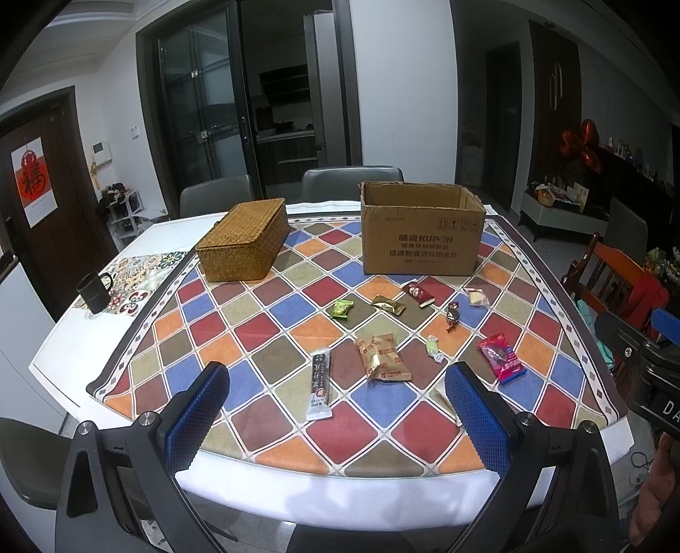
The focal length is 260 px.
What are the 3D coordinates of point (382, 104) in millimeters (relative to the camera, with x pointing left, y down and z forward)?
(-261, -1063, 1223)

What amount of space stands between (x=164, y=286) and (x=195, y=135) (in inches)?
61.89

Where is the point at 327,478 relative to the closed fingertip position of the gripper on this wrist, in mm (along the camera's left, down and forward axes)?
(10, 180, 109)

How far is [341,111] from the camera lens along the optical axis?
1359mm

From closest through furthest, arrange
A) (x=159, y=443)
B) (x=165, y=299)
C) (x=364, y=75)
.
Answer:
(x=159, y=443)
(x=165, y=299)
(x=364, y=75)

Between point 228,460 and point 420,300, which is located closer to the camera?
point 228,460

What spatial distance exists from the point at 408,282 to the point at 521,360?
251 millimetres

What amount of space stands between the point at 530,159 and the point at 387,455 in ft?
9.37

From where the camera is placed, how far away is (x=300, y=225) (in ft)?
2.47

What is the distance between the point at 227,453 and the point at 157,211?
7.259 feet

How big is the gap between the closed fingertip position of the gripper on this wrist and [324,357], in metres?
0.24

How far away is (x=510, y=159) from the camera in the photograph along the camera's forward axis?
89.78 inches

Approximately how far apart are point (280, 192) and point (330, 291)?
308.4 centimetres

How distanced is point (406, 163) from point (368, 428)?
1.54 meters

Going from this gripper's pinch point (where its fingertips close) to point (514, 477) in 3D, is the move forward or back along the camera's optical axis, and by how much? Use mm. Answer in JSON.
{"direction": "back", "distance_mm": 88}

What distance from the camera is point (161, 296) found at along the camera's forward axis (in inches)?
21.22

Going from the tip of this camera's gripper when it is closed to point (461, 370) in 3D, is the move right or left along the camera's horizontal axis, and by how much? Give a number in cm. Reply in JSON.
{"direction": "right", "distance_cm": 5.1}

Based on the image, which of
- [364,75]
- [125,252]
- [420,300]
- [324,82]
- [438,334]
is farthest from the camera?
[324,82]

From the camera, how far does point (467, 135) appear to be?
2956 millimetres

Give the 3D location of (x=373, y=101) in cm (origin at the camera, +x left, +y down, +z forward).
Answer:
(-21.2, -108.1, 121.7)

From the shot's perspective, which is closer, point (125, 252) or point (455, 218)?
point (455, 218)

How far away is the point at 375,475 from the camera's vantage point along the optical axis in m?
0.24

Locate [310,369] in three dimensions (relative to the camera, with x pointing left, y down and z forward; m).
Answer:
(0.038, 0.117, 0.368)

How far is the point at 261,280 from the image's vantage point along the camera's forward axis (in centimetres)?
54.9

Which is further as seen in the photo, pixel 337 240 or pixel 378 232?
pixel 337 240

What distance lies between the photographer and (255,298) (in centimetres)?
50.3

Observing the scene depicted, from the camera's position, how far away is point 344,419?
302 mm
